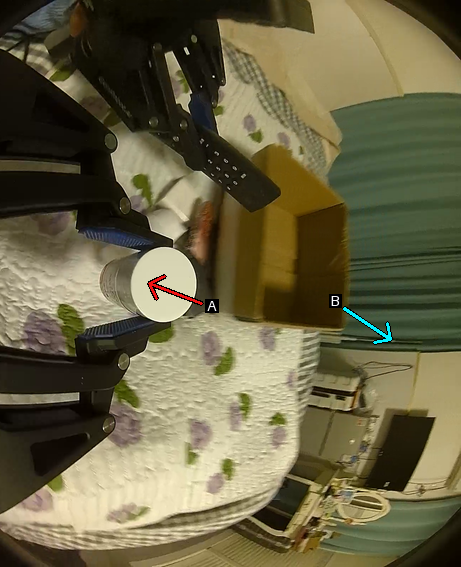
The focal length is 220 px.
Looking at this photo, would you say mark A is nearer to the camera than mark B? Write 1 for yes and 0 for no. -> 1
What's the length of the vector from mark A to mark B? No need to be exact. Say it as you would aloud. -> two hundred seventeen centimetres
